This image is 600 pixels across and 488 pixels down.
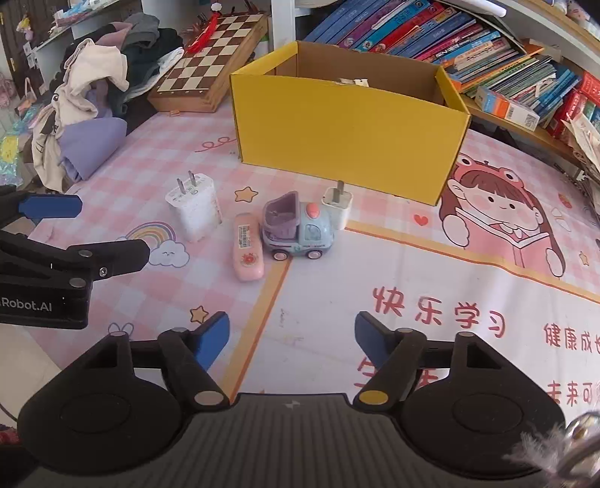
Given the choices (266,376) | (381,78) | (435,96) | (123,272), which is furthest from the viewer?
(381,78)

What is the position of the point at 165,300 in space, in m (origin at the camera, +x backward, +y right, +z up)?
(-0.222, -0.107, -0.044)

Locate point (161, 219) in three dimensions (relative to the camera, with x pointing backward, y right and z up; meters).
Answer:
(-0.282, -0.139, 0.033)

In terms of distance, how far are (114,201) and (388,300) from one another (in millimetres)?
335

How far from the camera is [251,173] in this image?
1.063 ft

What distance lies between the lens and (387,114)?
0.224 meters

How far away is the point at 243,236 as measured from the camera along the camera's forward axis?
0.241 m

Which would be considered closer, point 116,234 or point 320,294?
point 320,294

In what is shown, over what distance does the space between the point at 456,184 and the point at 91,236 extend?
0.458 m

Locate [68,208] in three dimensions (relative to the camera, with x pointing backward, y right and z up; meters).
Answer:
(-0.169, -0.176, 0.033)

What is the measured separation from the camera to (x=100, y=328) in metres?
0.204

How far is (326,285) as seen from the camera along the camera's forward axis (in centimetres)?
23.0

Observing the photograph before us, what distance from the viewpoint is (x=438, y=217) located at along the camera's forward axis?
277 mm

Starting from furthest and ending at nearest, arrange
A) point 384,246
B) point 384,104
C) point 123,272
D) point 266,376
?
1. point 384,246
2. point 384,104
3. point 266,376
4. point 123,272

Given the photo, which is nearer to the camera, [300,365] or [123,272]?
[123,272]

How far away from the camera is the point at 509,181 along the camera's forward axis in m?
0.327

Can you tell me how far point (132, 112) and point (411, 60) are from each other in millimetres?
490

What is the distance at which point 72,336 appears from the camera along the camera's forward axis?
0.196m

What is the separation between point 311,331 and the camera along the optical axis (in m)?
0.206

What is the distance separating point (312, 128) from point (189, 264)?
179 mm

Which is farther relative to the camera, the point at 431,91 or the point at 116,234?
the point at 431,91

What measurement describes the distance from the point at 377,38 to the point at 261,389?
2.036ft

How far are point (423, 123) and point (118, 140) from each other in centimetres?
42.7
